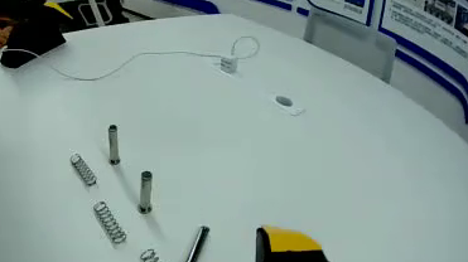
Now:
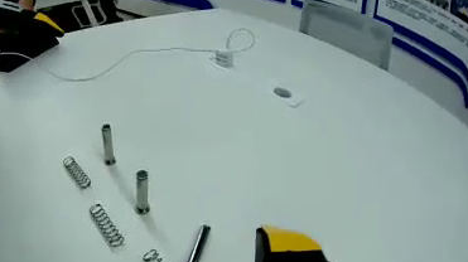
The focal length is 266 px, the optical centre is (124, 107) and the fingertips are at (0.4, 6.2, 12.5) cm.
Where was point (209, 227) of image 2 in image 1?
[208, 229]
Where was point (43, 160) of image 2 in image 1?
[49, 157]
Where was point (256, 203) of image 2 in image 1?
[255, 206]
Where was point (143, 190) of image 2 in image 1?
[146, 190]
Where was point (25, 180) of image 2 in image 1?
[32, 177]
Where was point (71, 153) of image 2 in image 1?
[78, 150]
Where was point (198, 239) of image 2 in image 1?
[197, 240]
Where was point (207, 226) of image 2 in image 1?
[206, 227]
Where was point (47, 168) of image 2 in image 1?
[53, 165]
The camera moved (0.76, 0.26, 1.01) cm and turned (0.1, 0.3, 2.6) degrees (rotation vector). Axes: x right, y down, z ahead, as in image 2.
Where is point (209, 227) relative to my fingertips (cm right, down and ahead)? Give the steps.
Match in image 1: (208, 229)
Lens distortion: too large to triangulate
Estimated depth ≈ 24.4 cm
Right of the camera ≈ 8.7 cm
Down from the camera ≈ 12.4 cm
From the fingertips = (right, down, depth) − fingertips = (8.7, 12.4, 24.4) − (0.4, 6.2, 12.5) = (8.3, 6.2, 11.9) cm
Between the fingers? no
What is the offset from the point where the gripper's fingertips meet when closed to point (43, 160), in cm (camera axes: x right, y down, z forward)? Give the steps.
Match in image 1: (49, 157)
Lens distortion: small
Without the rotation = (49, 157) rotated by (-0.1, -0.3, -2.6) degrees = (50, 161)
Shift in x = 50 − 43 = 7 px, too small to triangulate
Estimated depth ≈ 35.9 cm
Right of the camera ≈ -11.5 cm
Down from the camera ≈ 7.6 cm
From the fingertips = (right, down, depth) − fingertips = (-11.5, 7.6, 35.9) − (0.4, 6.2, 12.5) = (-11.9, 1.4, 23.4) cm
Between the fingers? no
